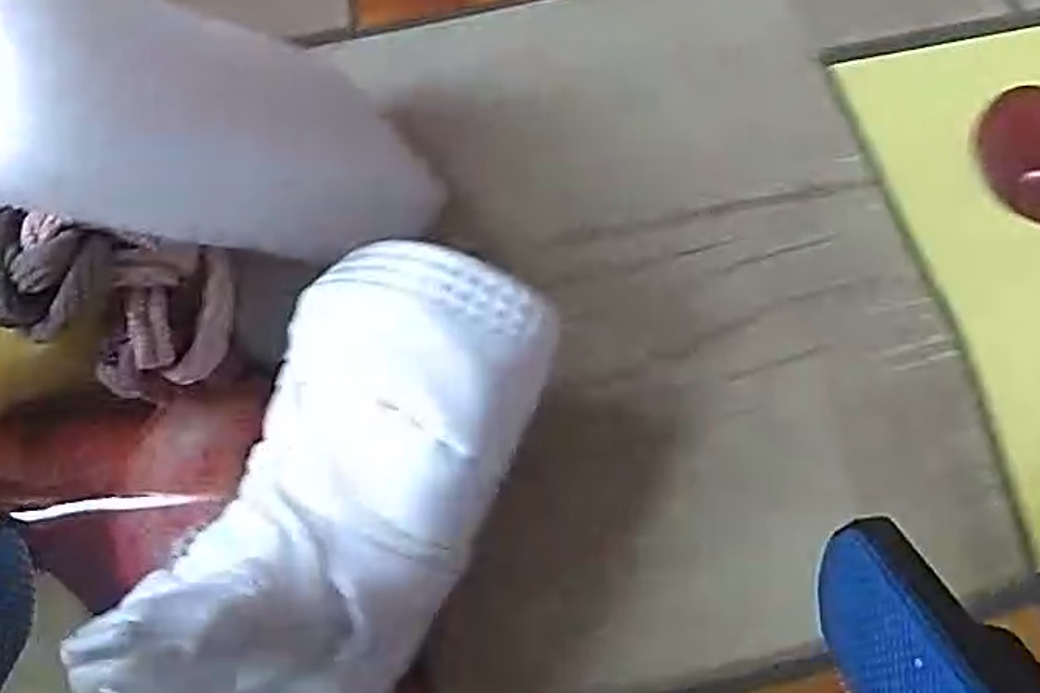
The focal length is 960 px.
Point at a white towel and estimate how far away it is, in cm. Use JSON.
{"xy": [267, 650], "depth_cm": 12.3}
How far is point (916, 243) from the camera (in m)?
0.17
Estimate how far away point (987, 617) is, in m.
0.13
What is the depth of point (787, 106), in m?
0.19
